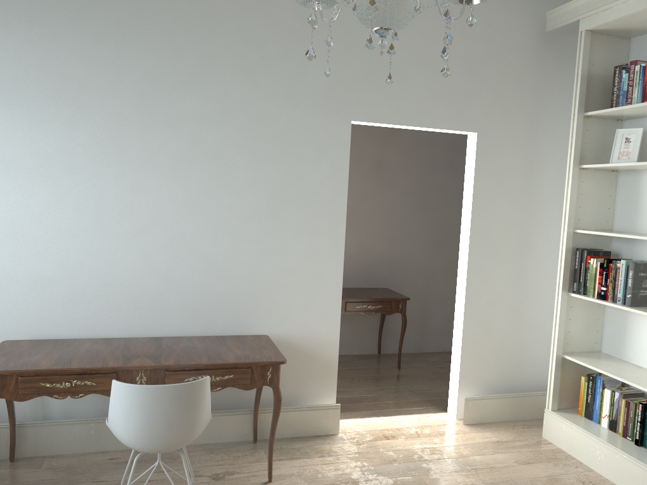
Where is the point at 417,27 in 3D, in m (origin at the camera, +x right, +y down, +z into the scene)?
(0.61, -1.38, 3.60)

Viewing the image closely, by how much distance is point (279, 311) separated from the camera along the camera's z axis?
3.52 meters

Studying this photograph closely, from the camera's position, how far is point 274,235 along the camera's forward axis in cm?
346

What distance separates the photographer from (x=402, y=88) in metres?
3.61

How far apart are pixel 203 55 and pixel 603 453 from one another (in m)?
3.25

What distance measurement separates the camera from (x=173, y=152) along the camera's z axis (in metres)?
3.24

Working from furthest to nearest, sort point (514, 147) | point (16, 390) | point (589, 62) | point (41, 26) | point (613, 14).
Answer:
point (514, 147)
point (589, 62)
point (613, 14)
point (41, 26)
point (16, 390)

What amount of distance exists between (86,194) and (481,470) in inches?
107

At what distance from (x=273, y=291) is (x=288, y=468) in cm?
103

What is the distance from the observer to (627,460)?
307 centimetres

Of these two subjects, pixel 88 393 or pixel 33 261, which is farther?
pixel 33 261

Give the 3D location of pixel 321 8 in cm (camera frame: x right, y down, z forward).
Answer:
(-1, -71, 169)

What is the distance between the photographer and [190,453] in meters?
3.24

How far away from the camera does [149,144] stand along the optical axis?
3201mm

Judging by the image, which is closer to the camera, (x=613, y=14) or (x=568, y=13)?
(x=613, y=14)

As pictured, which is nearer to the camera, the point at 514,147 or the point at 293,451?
the point at 293,451

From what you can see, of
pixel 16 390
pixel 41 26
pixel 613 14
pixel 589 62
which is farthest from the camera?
pixel 589 62

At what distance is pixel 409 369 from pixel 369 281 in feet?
3.00

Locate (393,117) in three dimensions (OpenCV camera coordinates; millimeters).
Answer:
(454, -804, 3611)

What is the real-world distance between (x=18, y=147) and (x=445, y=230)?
3887 mm

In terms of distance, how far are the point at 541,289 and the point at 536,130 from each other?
114cm

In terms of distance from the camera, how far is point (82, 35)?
120 inches

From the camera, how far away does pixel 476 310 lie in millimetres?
3920
